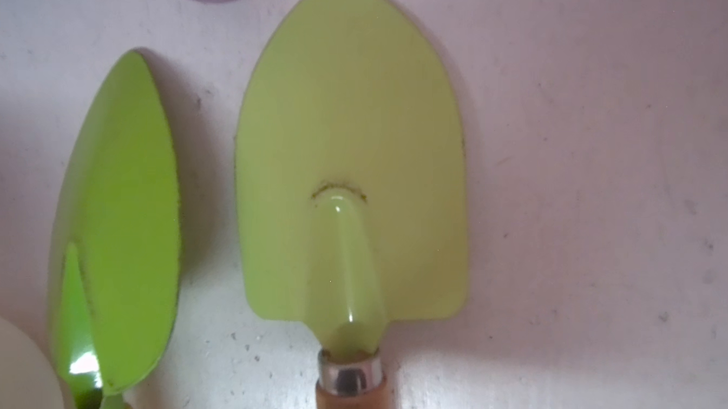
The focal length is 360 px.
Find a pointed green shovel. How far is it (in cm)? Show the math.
Pixel: (350, 144)
Edge pixels: (244, 280), (466, 272)
Span in pixels = sqrt((466 - 244)**2 + (280 - 272)**2) = 222 px
True span ~ 7.0 cm
Depth = focal length * true span / span in pixels = 360 * 7.0 / 222 = 11.4 cm
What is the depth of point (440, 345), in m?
0.121
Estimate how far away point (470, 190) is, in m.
0.112
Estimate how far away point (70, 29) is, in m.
0.124
